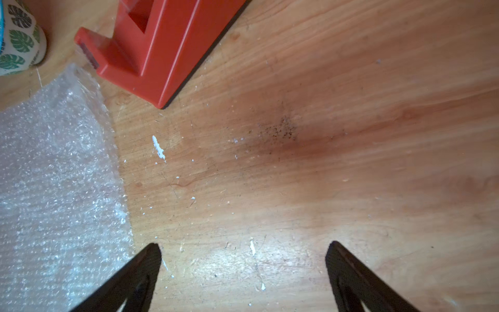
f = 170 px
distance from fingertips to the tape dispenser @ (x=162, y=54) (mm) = 155
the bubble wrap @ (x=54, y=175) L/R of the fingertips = left
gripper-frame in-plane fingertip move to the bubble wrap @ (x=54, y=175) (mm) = left: 265, then down: 46
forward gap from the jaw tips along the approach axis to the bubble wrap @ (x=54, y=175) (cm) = 14
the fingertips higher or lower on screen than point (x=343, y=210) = lower
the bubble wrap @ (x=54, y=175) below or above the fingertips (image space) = above
